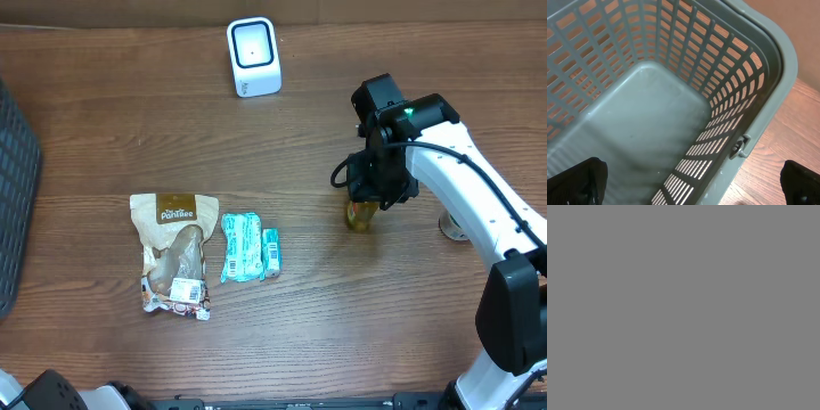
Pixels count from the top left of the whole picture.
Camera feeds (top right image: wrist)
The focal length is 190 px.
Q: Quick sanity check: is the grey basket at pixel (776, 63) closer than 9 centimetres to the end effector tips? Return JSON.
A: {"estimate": false}
